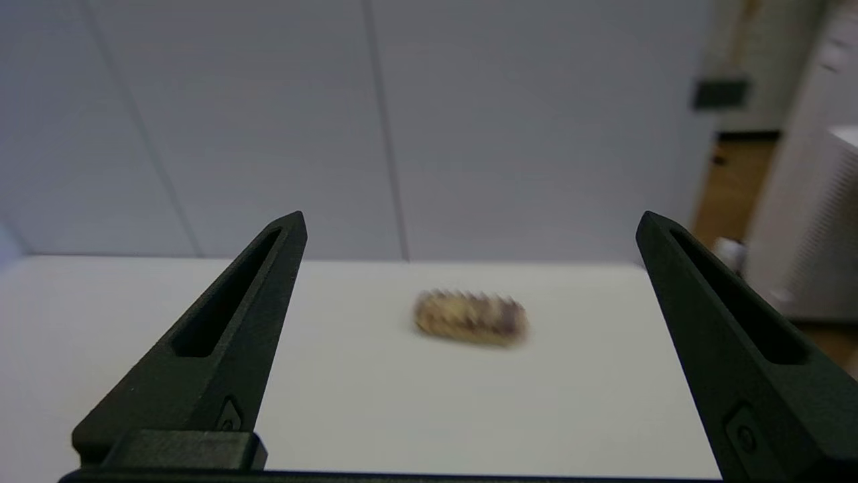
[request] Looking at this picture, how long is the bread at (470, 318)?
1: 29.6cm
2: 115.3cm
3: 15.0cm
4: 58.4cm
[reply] 3
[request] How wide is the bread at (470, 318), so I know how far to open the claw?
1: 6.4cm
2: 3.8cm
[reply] 1
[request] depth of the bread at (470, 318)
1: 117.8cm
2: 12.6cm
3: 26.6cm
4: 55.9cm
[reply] 4
